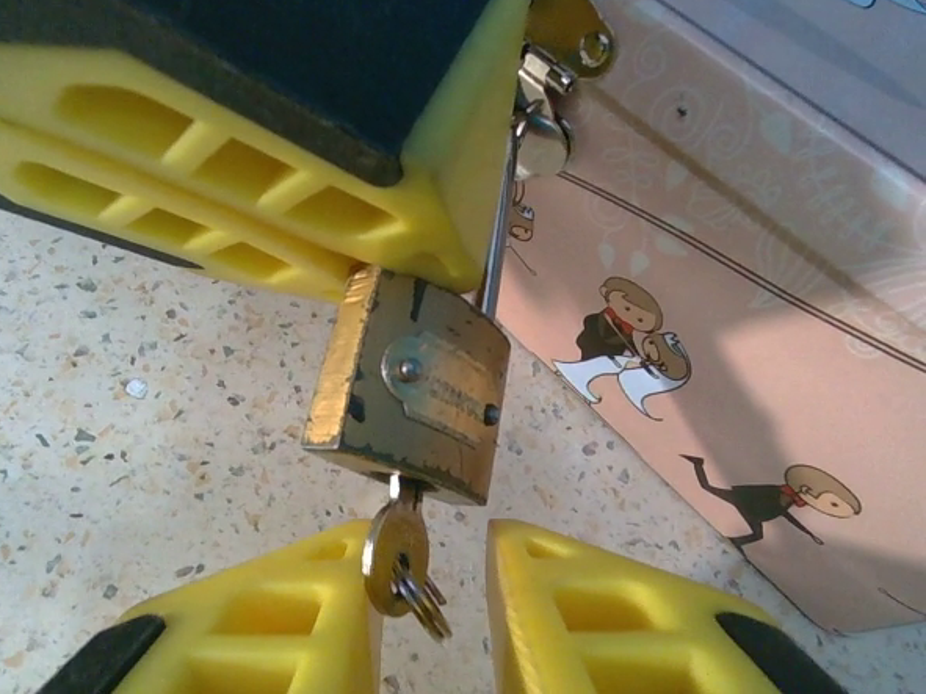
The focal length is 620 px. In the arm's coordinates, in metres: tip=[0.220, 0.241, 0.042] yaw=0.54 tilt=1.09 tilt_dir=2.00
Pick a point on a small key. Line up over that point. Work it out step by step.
Small key: at (398, 553)
Spot straight below the gripper: (436, 552)
Offset right in the image ≈ -0.008 m
Offset up in the image ≈ -0.004 m
Image right, in the arm's axes = (cos(yaw), sin(yaw)) = (cos(0.54), sin(0.54)) = (0.858, 0.514)
Image up, in the arm's axes = (-sin(yaw), cos(yaw)) = (-0.514, 0.858)
Move = offset right × image right + offset up × image up = -0.008 × (0.858, 0.514) + (-0.004) × (-0.514, 0.858) = (-0.005, -0.008) m
Goal = tip + move = (0.220, 0.241) + (-0.005, -0.008) = (0.215, 0.233) m
Distance to move = √((-0.005)² + (-0.008)²) = 0.009 m
Lined up already (within 0.02 m)? 0.009 < 0.02, so yes
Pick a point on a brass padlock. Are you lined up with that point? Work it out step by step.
Brass padlock: at (408, 381)
Spot straight below the gripper: (436, 552)
Offset right in the image ≈ -0.009 m
Offset up in the image ≈ 0.014 m
Image right, in the arm's axes = (cos(yaw), sin(yaw)) = (cos(0.54), sin(0.54)) = (0.858, 0.514)
Image up, in the arm's axes = (-sin(yaw), cos(yaw)) = (-0.514, 0.858)
Move = offset right × image right + offset up × image up = -0.009 × (0.858, 0.514) + 0.014 × (-0.514, 0.858) = (-0.015, 0.007) m
Goal = tip + move = (0.220, 0.241) + (-0.015, 0.007) = (0.205, 0.248) m
Distance to move = √((-0.015)² + 0.007²) = 0.017 m
Lined up (within 0.02 m)? 0.017 < 0.02, so yes
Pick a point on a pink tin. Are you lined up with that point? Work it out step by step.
Pink tin: at (738, 334)
Spot straight below the gripper: (436, 552)
Offset right in the image ≈ 0.052 m
Offset up in the image ≈ 0.036 m
Image right, in the arm's axes = (cos(yaw), sin(yaw)) = (cos(0.54), sin(0.54)) = (0.858, 0.514)
Image up, in the arm's axes = (-sin(yaw), cos(yaw)) = (-0.514, 0.858)
Move = offset right × image right + offset up × image up = 0.052 × (0.858, 0.514) + 0.036 × (-0.514, 0.858) = (0.026, 0.058) m
Goal = tip + move = (0.220, 0.241) + (0.026, 0.058) = (0.246, 0.299) m
Distance to move = √(0.026² + 0.058²) = 0.064 m
Lined up (within 0.02 m)? 0.064 ≥ 0.02, so no
